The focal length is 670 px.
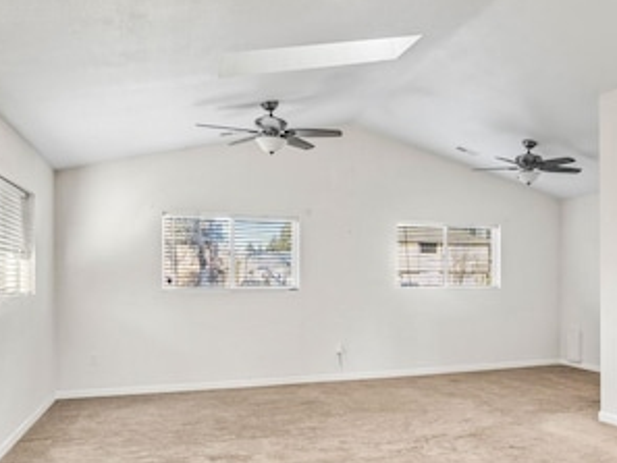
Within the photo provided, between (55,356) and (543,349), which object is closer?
(55,356)

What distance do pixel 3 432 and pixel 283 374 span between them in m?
3.43

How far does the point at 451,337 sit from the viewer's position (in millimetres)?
8566

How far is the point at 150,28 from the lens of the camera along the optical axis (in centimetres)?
391

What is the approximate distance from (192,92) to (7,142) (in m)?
1.38

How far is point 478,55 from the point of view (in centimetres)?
537

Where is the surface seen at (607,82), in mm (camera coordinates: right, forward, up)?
(2364, 5095, 1190)

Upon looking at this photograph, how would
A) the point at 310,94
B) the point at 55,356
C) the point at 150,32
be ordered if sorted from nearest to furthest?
1. the point at 150,32
2. the point at 310,94
3. the point at 55,356

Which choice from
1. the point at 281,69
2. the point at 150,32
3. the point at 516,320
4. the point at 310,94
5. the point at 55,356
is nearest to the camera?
the point at 150,32

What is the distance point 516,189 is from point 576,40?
4532 mm

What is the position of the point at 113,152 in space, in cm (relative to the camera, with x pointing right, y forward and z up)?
(-189, 738, 76)

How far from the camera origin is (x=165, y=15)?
376 cm

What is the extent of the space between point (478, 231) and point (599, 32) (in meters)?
4.72

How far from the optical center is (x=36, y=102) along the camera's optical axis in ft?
16.4

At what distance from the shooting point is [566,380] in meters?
7.43

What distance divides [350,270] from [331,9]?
183 inches

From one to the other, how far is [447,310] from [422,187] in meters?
1.63

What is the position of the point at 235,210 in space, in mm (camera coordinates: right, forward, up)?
(-779, 8079, 215)

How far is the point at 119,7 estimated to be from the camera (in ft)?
11.6

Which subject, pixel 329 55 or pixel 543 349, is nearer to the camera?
pixel 329 55

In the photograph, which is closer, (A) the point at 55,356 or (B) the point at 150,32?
(B) the point at 150,32

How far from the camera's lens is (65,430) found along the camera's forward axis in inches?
229

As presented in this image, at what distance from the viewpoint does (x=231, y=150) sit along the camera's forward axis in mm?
8068
